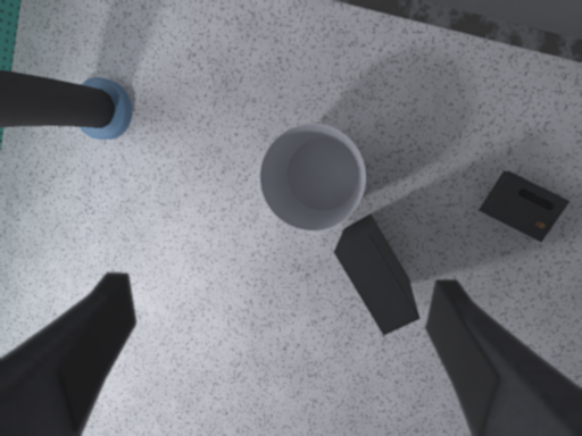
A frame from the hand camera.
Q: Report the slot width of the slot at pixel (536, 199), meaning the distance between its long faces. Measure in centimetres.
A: 1.0 centimetres
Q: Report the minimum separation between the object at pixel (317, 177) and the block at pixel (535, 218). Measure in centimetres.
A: 15.3 centimetres
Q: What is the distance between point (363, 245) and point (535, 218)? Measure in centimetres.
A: 23.6 centimetres
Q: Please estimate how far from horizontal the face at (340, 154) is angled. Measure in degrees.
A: 0°
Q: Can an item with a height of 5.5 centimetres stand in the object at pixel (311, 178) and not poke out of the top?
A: yes
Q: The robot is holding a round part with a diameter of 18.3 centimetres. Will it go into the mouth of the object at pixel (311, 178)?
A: no
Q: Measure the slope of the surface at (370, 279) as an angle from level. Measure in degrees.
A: 0°
